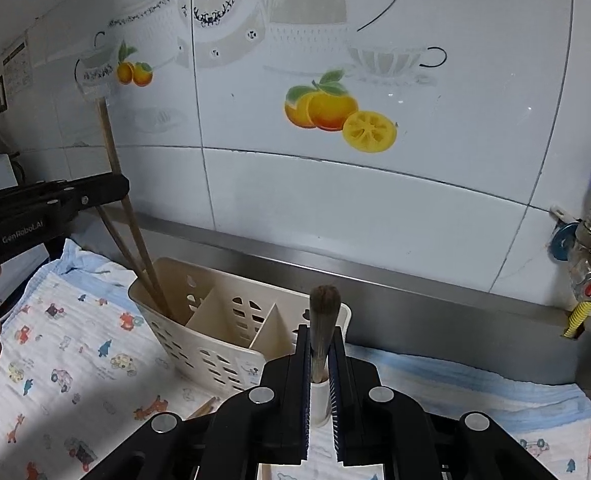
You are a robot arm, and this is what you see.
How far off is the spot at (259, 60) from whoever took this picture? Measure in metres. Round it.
It's 0.25m away.
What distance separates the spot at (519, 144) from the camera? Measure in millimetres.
The camera is 200mm from the spot at (519, 144).
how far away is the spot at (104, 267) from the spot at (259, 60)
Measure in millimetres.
Looks like 416mm.
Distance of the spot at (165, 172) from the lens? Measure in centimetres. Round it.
It's 36cm away.
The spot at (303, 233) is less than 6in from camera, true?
No
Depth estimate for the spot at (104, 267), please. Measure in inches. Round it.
18in.
